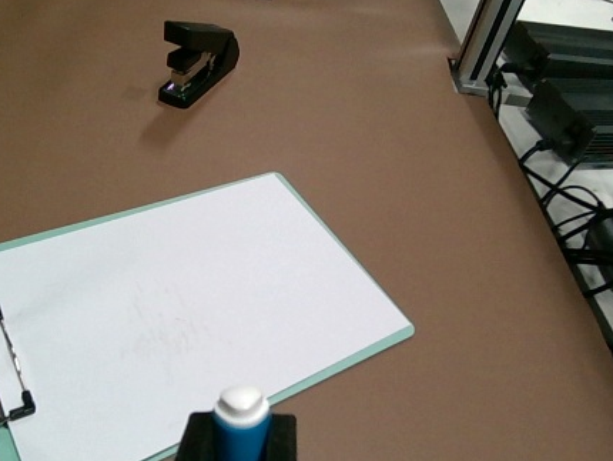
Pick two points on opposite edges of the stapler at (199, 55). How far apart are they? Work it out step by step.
Real size ~ 8.3 cm
Opposite edges: (196, 100), (202, 25)
Apparent size = sqrt((202 - 196)**2 + (100 - 25)**2) = 75 px
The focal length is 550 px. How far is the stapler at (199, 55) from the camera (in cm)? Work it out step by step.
Depth = focal length * real size / apparent size = 550 * 8.3 / 75 = 60.9 cm
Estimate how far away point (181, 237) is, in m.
0.482
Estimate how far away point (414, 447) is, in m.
0.381
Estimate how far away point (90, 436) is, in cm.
34.7
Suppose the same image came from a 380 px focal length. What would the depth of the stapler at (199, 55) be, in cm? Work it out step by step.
Depth = focal length * real size / apparent size = 380 * 8.3 / 75 = 42.1 cm
